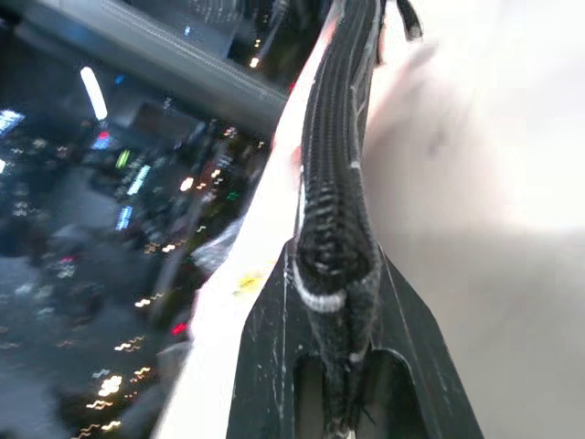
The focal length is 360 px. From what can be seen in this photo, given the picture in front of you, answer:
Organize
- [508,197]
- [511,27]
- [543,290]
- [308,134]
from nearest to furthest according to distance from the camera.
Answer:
[308,134] < [543,290] < [508,197] < [511,27]

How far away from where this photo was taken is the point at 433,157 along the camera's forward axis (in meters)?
0.174

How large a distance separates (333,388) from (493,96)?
14.7 cm

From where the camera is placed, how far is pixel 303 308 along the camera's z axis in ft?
0.215

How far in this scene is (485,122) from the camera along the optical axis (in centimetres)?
15.1

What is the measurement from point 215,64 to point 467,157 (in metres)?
0.760

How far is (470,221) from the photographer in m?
0.134

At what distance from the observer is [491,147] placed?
14.1 cm

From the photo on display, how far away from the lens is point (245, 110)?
0.846m

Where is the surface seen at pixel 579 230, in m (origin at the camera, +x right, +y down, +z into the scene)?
(0.079, 0.002, 0.097)

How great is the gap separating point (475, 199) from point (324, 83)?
82 millimetres

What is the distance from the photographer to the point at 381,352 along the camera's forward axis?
0.060m

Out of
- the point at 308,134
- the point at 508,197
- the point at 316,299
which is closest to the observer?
the point at 316,299

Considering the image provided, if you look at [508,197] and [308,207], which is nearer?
[308,207]

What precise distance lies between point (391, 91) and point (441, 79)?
0.055 m

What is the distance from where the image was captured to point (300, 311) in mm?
65

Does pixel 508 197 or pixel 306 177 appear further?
pixel 508 197

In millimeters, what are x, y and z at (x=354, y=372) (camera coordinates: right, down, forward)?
(11, 25, 61)

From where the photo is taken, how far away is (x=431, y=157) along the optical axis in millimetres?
175

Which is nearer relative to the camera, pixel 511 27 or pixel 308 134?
pixel 308 134

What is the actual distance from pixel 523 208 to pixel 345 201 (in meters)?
0.085

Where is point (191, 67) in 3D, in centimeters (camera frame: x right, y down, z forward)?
(-22.1, -34.8, 79.5)

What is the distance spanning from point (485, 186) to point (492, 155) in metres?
0.014
